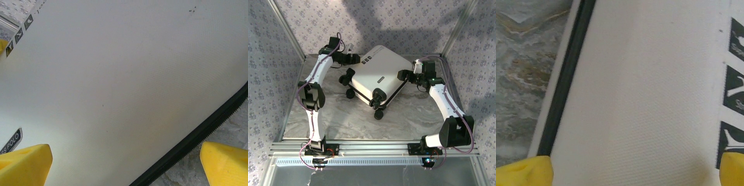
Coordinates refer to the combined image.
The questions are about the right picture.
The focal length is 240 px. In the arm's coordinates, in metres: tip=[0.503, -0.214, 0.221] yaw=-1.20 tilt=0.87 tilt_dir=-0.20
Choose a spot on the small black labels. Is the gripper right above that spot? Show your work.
Small black labels: at (741, 80)
Spot straight below the gripper: (634, 167)
Error right in the image ≈ 0.055 m
Error up in the image ≈ 0.039 m
Image right, in the arm's axes = (cos(yaw), sin(yaw)) = (cos(-1.20), sin(-1.20)) = (0.362, -0.932)
Image up, in the arm's axes = (-sin(yaw), cos(yaw)) = (0.932, 0.362)
Move = error right × image right + error up × image up = 0.055 × (0.362, -0.932) + 0.039 × (0.932, 0.362) = (0.056, -0.037) m
Goal = tip + move = (0.503, -0.214) + (0.056, -0.037) = (0.559, -0.251) m
Distance to move = √(0.056² + (-0.037)²) = 0.067 m
Lined up (within 0.02 m)? 0.067 ≥ 0.02, so no
